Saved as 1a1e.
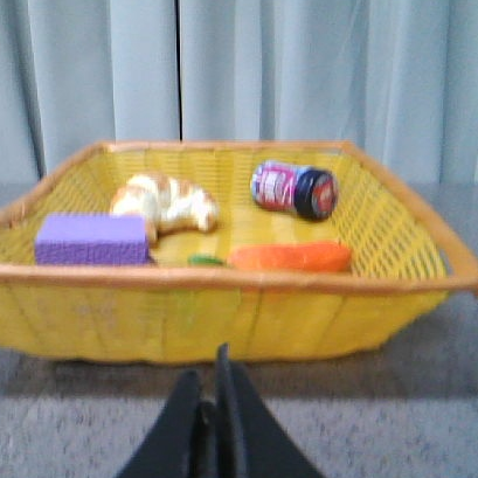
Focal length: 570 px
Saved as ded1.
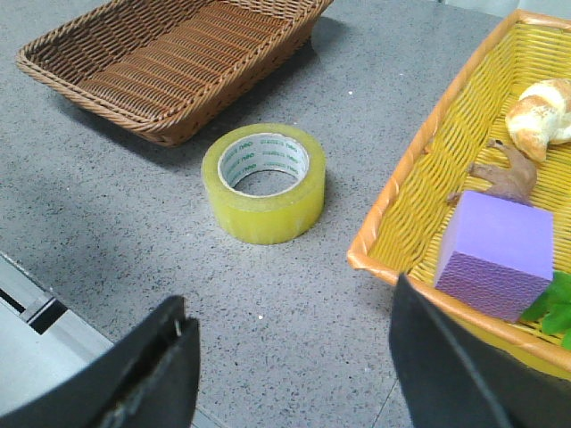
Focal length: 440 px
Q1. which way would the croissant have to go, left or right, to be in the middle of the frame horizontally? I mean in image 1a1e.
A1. right

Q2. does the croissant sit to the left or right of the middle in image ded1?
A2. right

